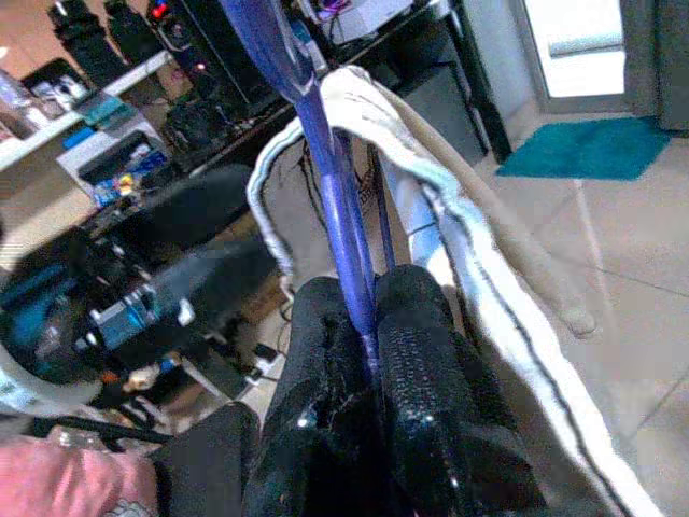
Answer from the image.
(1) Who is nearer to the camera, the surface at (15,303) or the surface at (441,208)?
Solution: the surface at (441,208)
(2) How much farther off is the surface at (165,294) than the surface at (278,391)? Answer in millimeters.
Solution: 84 millimetres
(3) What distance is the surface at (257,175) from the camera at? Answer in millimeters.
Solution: 114 millimetres
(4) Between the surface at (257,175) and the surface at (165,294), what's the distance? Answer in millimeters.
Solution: 64 millimetres
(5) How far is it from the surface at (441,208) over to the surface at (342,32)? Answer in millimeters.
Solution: 1198 millimetres
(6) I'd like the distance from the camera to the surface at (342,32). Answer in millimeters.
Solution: 1146 millimetres
